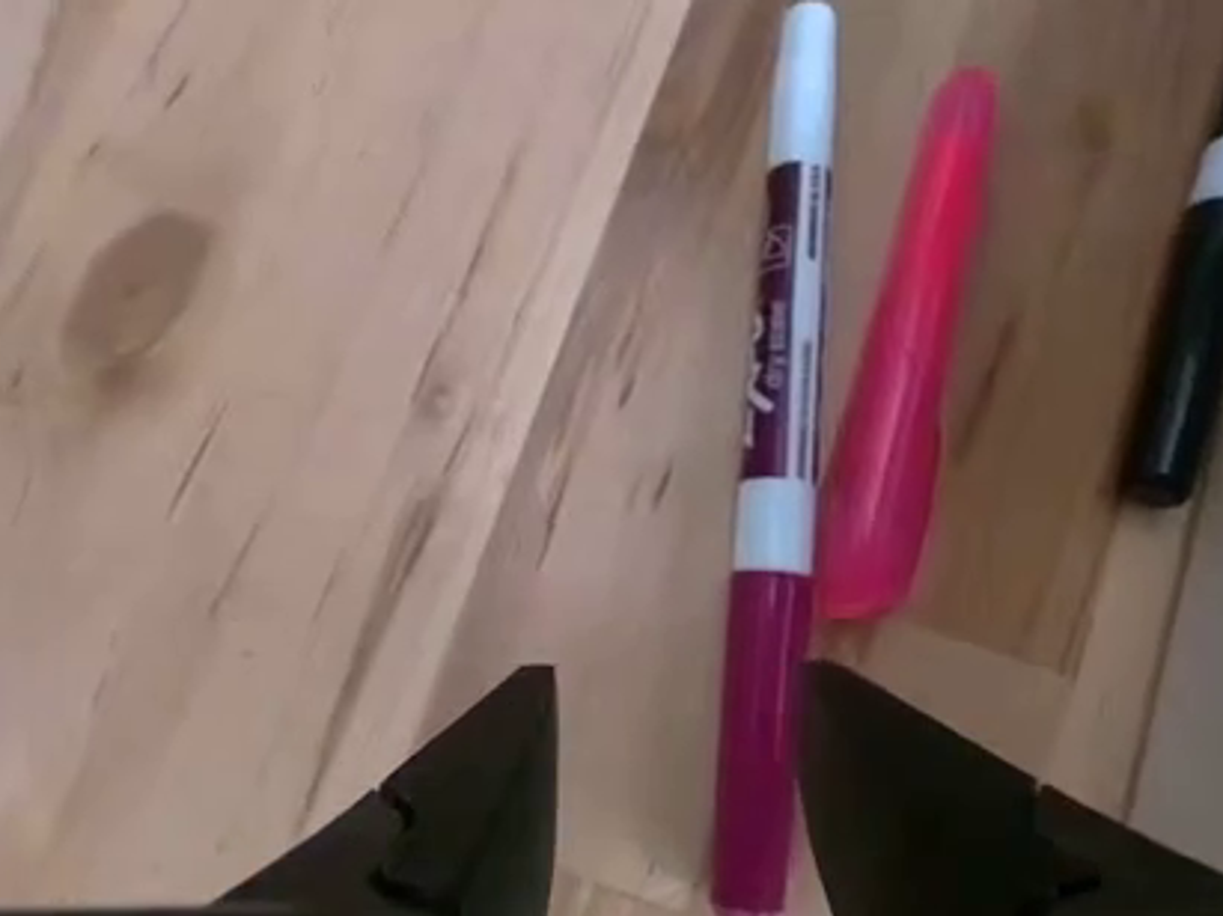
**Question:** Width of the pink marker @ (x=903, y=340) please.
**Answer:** 0.012 m

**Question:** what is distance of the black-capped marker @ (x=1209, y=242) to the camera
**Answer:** 0.142 m

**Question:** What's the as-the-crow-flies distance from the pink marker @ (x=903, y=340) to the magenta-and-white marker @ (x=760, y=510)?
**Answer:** 0.033 m

